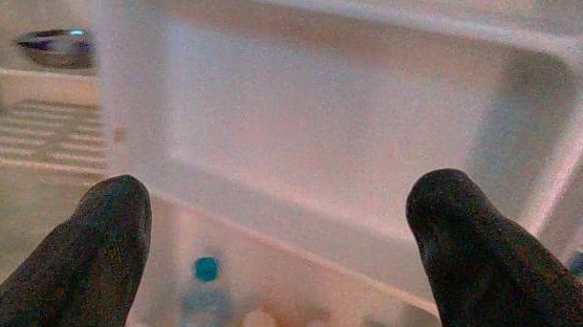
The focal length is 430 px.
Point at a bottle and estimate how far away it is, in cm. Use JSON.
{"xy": [203, 317], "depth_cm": 50.8}
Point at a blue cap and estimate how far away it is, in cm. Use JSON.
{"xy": [207, 266], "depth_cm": 48.0}
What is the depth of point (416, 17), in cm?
23.2
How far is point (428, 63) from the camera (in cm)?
27.6
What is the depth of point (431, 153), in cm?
30.4
